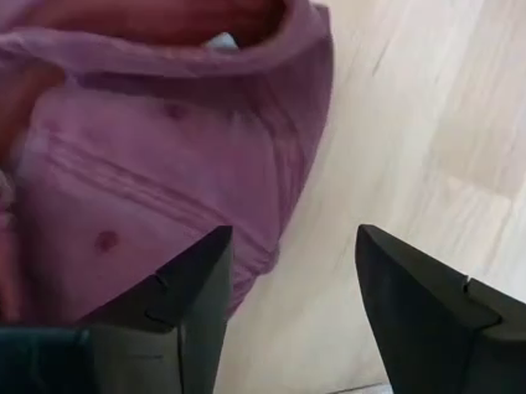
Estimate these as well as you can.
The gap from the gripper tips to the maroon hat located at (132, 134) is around 2.9 inches.
